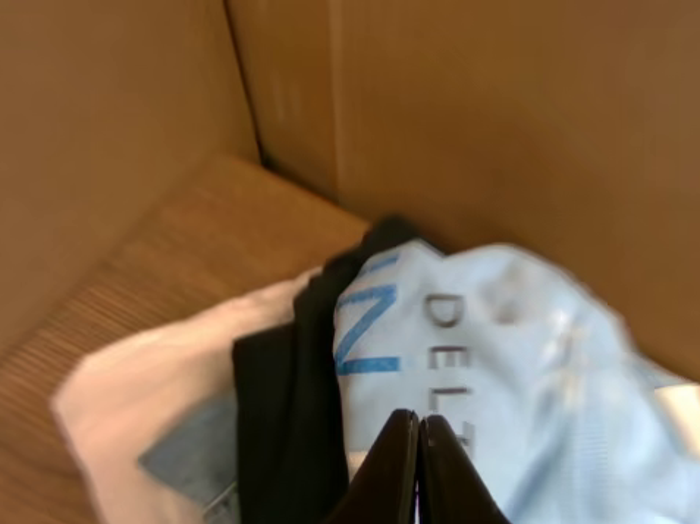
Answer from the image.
1. From the tips of the fingers, how far is it to the fabric at <480, 342>?
[a] 10.2 cm
[b] 4.7 cm
[a]
2. What's the approach-axis offset to the black garment at <291, 433> from the fingertips?
[a] 3.2 cm
[b] 4.5 cm
[c] 9.0 cm
[d] 6.3 cm
[c]
3. Relative to the gripper, how far over to the left or right is the black garment at <291, 433>?
[a] 5.8 cm to the right
[b] 5.8 cm to the left
[b]
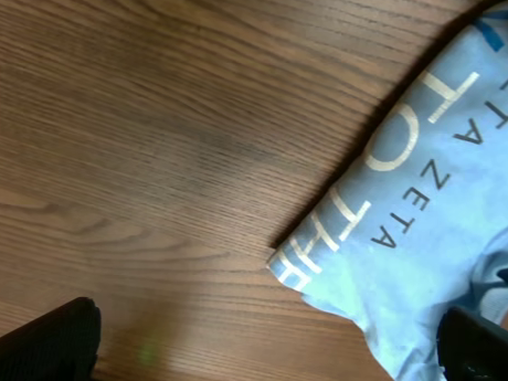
4. From the tips of the fingers, how far is it to the fabric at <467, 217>?
[a] 29.3 cm
[b] 53.2 cm
[c] 16.1 cm
[c]
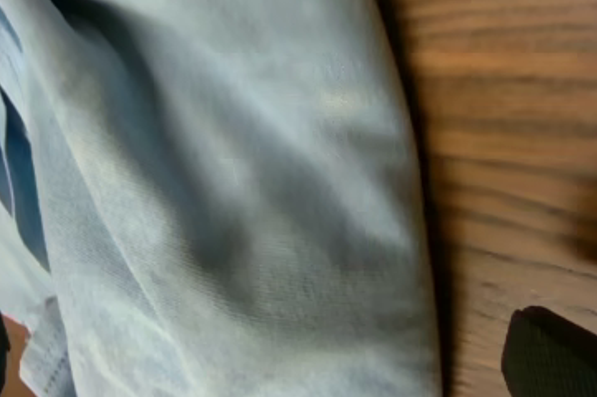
5. From the tips of the fingers, how far is it to the fabric at <114, 71>?
[a] 8.1 cm
[b] 4.0 cm
[a]
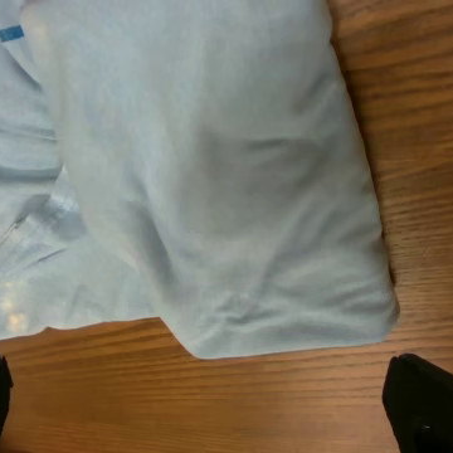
6. From the tips of the fingers, how far is it to the fabric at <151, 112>?
[a] 14.2 cm
[b] 24.3 cm
[c] 41.6 cm
[a]
